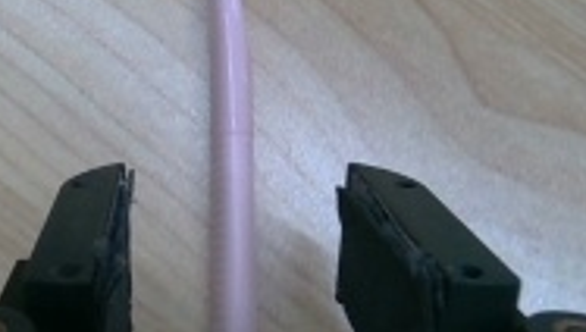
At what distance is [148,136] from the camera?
137 millimetres

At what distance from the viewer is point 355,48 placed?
0.478 feet

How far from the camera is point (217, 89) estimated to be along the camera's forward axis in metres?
0.14

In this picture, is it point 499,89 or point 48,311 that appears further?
point 499,89

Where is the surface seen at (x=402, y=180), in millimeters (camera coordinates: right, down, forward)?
(15, 2, 99)

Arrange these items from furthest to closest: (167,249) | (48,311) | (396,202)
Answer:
(167,249) > (396,202) > (48,311)

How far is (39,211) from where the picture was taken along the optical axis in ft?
0.43

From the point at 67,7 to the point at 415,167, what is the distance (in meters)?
0.08

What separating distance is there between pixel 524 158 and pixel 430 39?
1.19 inches

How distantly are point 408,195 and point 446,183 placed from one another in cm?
4.9

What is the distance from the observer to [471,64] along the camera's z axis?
14.7cm

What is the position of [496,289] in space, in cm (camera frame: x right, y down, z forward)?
(2.1, 1.3, 7.5)

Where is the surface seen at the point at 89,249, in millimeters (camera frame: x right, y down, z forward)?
(-23, 9, 75)

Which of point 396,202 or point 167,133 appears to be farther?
point 167,133

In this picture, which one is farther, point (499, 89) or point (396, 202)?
point (499, 89)

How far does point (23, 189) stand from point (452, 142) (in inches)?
3.42

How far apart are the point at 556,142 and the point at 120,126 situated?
8.7 cm

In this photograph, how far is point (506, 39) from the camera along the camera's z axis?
14.9cm

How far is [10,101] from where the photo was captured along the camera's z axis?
136 millimetres

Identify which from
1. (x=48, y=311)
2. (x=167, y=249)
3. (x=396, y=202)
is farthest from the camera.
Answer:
(x=167, y=249)

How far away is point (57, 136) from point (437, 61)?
79 mm

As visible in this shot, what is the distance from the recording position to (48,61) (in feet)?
0.46

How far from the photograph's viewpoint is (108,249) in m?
0.08
